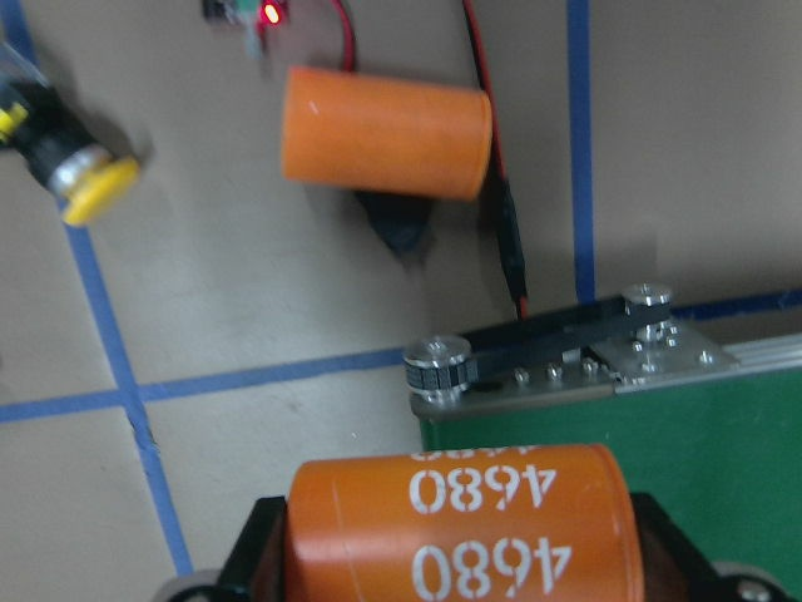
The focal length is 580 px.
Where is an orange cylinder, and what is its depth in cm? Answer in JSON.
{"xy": [360, 132], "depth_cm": 22.4}
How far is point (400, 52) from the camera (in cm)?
25.7
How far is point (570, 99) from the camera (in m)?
0.268
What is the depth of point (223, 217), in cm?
27.5
